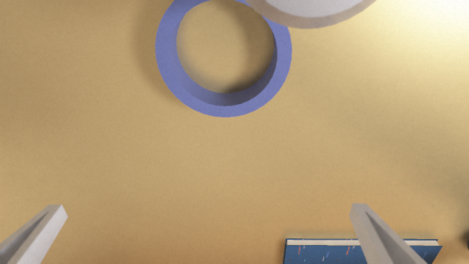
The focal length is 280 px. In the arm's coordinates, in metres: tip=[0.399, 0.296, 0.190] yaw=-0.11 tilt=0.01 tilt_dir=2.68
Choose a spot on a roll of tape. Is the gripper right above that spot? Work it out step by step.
Roll of tape: pixel (212, 98)
Where the gripper would land: (227, 55)
Gap right in the image ~ -0.013 m
Gap up in the image ~ -0.031 m
Image right, in the arm's axes = (cos(yaw), sin(yaw)) = (cos(-0.11), sin(-0.11)) = (0.994, -0.110)
Image up, in the arm's axes = (-sin(yaw), cos(yaw)) = (0.110, 0.994)
Move = gap right * image right + gap up * image up = -0.013 * (0.994, -0.110) + (-0.031) * (0.110, 0.994) = (-0.016, -0.029) m
Goal = tip + move = (0.399, 0.296) + (-0.016, -0.029) = (0.383, 0.267) m
Length of the move = sqrt((-0.016)**2 + (-0.029)**2) = 0.033 m
Lined up (within 0.02 m)? 0.033 >= 0.02, so no
